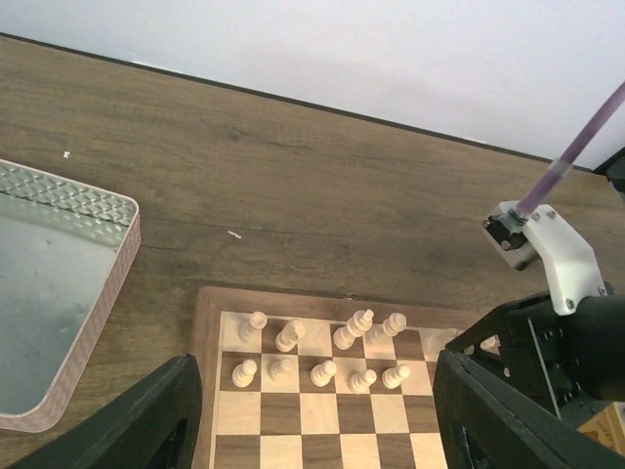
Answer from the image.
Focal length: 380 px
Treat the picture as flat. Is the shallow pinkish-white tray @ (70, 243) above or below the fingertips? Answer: Above
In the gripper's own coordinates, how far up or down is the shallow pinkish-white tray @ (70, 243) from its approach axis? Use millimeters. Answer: Down by 69 mm
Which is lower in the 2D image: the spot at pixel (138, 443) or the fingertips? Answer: The spot at pixel (138, 443)
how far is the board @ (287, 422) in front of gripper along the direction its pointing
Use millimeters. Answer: Approximately 127 mm
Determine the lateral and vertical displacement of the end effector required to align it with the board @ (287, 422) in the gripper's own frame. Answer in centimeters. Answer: Left by 2.2 cm, down by 17.1 cm
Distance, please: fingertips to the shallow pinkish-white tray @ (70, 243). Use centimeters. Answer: Approximately 31.3 cm
